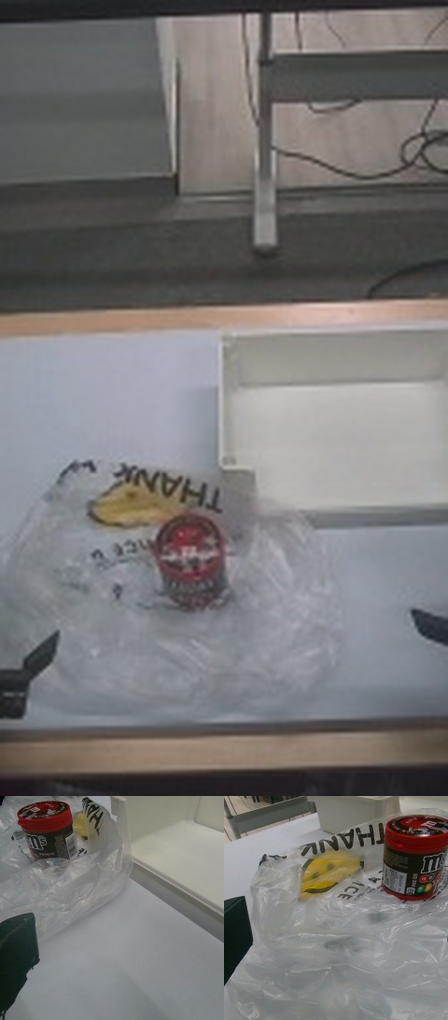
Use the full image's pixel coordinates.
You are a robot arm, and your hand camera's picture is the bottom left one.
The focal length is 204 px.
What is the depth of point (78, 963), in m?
0.18
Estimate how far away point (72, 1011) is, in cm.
15.3
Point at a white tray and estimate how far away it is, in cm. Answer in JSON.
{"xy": [220, 857], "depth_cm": 29.1}
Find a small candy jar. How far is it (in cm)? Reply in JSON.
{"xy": [48, 831], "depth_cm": 23.7}
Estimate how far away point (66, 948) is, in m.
0.19
